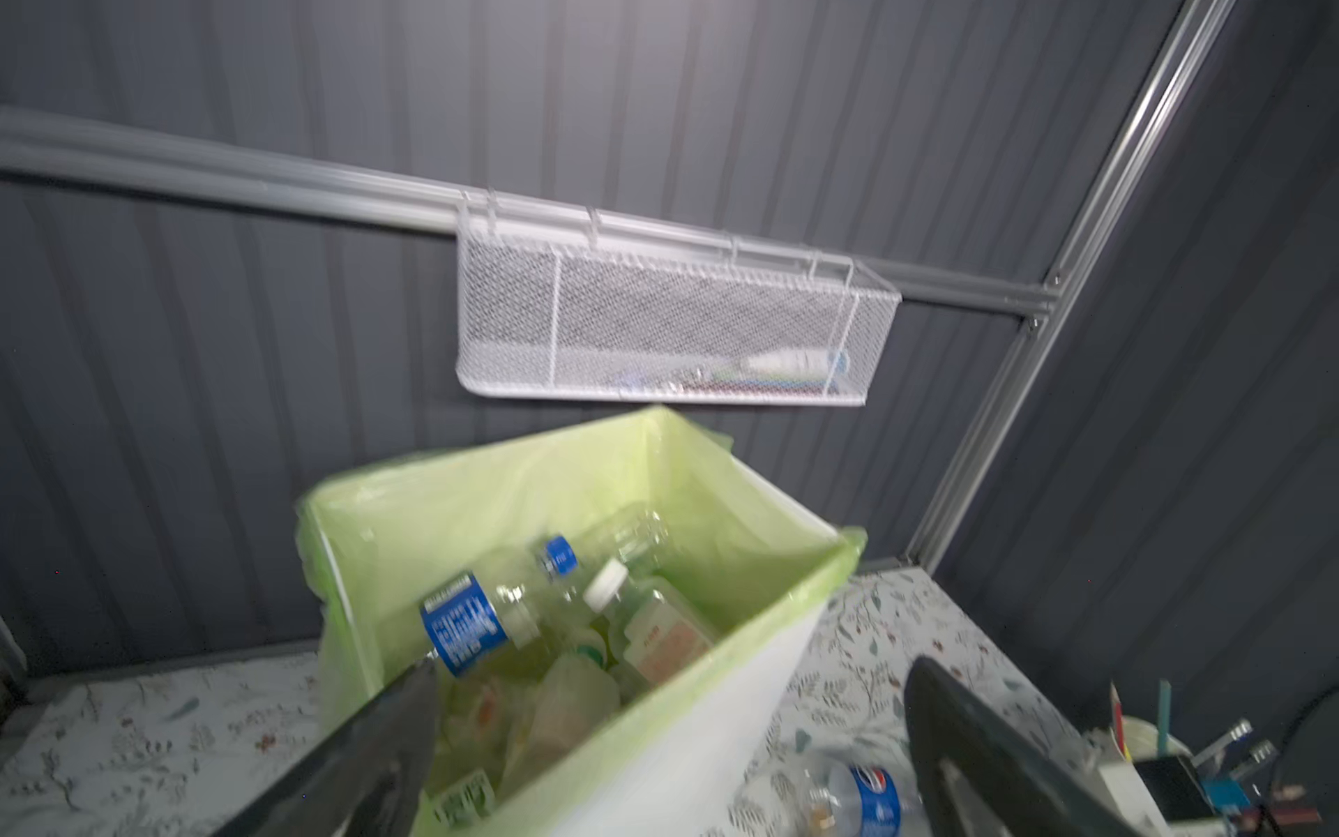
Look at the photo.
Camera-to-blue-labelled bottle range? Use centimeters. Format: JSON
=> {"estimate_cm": 33.7}
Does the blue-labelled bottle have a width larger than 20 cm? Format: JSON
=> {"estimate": false}
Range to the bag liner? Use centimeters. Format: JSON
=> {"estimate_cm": 36.6}
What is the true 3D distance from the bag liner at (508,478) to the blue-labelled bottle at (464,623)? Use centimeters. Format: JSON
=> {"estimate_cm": 10.0}
